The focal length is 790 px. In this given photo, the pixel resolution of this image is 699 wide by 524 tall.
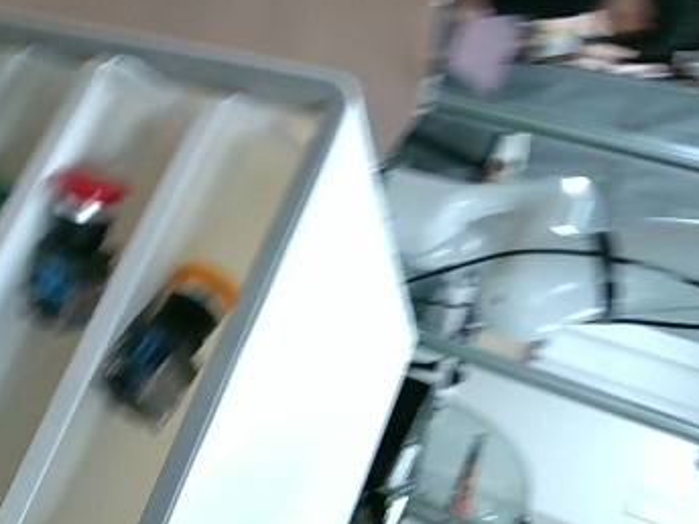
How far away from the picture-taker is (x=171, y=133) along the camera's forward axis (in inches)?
16.23

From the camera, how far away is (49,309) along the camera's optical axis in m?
0.38

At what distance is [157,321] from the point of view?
37.2cm

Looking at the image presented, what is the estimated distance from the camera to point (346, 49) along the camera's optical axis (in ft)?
3.79

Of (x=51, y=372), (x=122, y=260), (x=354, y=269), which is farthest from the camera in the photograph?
(x=354, y=269)

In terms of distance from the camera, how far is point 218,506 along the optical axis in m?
0.34

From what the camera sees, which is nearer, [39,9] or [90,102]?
[90,102]

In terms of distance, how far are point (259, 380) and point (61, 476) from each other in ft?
0.32

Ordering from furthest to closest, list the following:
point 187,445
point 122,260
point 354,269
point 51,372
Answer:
1. point 354,269
2. point 51,372
3. point 122,260
4. point 187,445

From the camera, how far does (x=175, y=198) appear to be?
1.216 ft

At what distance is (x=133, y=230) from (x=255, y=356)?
0.11 metres

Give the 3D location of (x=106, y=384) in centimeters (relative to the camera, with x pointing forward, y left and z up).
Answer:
(35.1, 11.1, -5.6)

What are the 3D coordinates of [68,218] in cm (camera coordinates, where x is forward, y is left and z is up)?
(38.4, 14.2, 2.2)

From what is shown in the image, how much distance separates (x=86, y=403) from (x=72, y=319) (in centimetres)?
5.6

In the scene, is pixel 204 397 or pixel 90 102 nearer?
pixel 204 397

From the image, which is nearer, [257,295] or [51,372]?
[257,295]

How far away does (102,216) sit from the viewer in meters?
0.39

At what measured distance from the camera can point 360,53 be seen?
1.22 metres

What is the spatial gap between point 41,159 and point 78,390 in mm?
121

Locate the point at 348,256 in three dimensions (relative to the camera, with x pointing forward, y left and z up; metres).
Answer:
(0.420, 0.001, 0.003)

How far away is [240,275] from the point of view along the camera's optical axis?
0.39 meters

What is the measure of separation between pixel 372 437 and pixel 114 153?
0.956 ft

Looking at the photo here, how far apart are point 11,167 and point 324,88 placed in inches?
7.67
